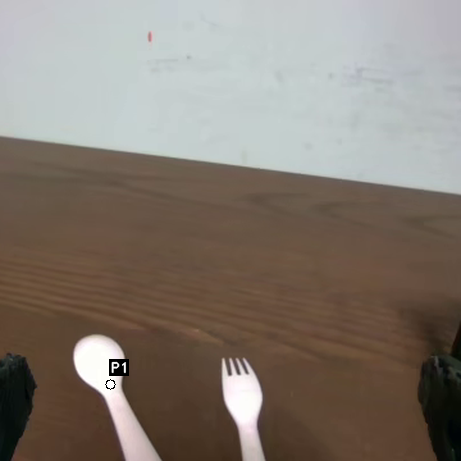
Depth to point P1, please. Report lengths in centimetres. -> 27.8 cm
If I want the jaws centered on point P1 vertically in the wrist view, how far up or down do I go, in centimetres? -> down 14.3 cm
